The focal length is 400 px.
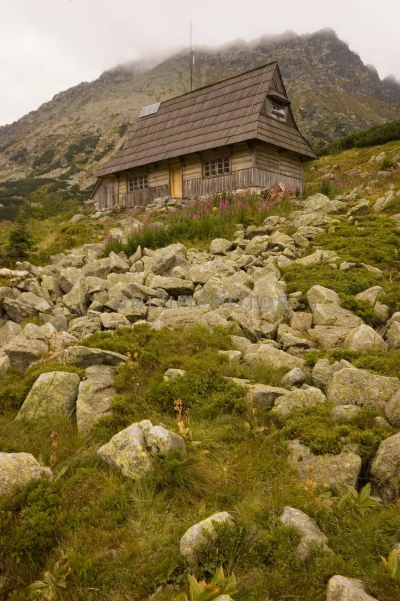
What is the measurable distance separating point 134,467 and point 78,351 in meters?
2.51

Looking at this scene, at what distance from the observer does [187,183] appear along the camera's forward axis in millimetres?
24734

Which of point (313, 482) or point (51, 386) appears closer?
point (313, 482)

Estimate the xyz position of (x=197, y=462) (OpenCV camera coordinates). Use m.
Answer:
(-0.03, 1.68, 4.14)

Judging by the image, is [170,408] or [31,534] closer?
[31,534]

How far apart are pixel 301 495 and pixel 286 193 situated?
16871mm

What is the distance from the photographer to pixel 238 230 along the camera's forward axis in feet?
44.9

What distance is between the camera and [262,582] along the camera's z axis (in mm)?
2947

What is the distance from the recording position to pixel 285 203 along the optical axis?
53.4 feet

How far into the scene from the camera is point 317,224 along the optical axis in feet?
43.1

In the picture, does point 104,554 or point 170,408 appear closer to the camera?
point 104,554

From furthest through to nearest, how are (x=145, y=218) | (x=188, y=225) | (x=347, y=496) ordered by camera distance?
(x=145, y=218) → (x=188, y=225) → (x=347, y=496)

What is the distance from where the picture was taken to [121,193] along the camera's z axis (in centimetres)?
2866

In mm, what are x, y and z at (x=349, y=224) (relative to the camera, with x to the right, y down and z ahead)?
(4841, -2473, 12961)

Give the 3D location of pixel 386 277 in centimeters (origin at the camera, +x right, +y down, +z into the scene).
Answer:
(427, -52, 913)

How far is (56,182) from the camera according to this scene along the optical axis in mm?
75125

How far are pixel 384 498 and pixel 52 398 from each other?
4.01 metres

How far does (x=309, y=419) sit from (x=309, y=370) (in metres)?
1.48

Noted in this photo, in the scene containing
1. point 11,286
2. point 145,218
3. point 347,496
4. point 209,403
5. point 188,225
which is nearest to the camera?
point 347,496

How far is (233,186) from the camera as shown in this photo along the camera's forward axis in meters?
22.9

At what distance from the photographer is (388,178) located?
18.5 m

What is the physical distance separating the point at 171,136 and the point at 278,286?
21.1 metres

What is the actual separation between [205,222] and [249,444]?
10458 millimetres
